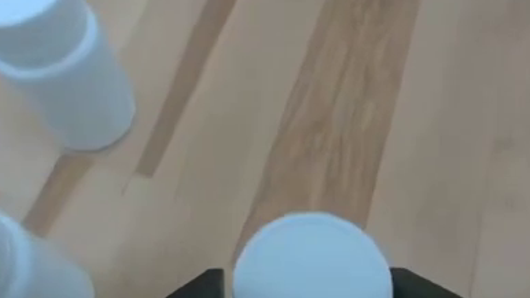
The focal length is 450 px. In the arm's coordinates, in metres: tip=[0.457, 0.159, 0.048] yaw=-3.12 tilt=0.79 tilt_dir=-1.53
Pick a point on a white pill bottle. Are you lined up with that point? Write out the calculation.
White pill bottle: at (313, 295)
Spot straight below the gripper: (306, 285)
Offset right in the image ≈ 0.001 m
Offset up in the image ≈ -0.005 m
Image right, in the arm's axes = (cos(yaw), sin(yaw)) = (cos(-3.12), sin(-3.12)) = (-1.000, -0.022)
Image up, in the arm's axes = (-sin(yaw), cos(yaw)) = (0.022, -1.000)
Move = offset right × image right + offset up × image up = 0.001 × (-1.000, -0.022) + (-0.005) × (0.022, -1.000) = (-0.001, 0.005) m
New position = tip + move = (0.457, 0.159) + (-0.001, 0.005) = (0.456, 0.164) m
Length of the move = √((-0.001)² + 0.005²) = 0.005 m
Lined up (within 0.02 m)? 0.005 < 0.02, so yes
